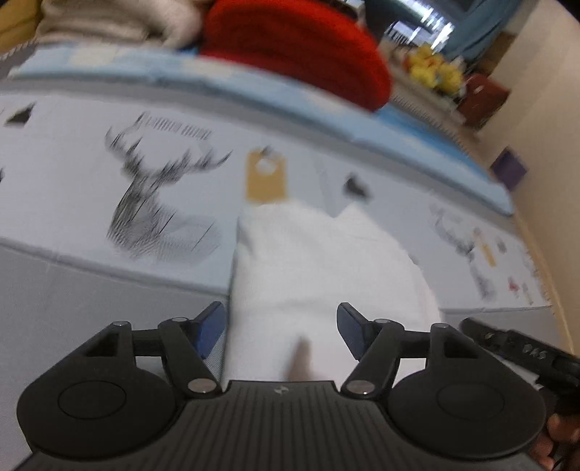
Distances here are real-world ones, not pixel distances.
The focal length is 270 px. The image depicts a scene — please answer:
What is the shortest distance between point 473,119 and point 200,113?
5.136ft

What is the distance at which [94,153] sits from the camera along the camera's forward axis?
0.274 metres

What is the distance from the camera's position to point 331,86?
0.663 meters

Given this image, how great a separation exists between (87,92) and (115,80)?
7.4cm

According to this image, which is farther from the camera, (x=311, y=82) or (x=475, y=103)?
(x=475, y=103)

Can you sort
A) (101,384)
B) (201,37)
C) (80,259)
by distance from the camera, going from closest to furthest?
(101,384)
(80,259)
(201,37)

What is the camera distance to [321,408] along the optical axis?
2.07 inches

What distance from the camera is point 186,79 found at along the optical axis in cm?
44.7

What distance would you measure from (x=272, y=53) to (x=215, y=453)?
75.8 centimetres

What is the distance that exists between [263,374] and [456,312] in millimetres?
341

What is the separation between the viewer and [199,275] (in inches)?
9.71

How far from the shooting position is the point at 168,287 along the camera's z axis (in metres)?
0.226

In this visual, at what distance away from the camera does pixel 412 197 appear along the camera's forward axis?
1.741 feet

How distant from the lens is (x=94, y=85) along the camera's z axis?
14.04 inches

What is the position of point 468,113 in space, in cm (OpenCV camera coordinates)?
(108.8, -75.8, 117.6)

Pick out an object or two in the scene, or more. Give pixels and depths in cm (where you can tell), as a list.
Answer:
- printed sheet [72, 203]: 22.5 cm
- white garment [319, 275]

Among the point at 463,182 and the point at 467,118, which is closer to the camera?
the point at 463,182

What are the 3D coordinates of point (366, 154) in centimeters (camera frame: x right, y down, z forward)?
(18.7, -19.6, 56.3)
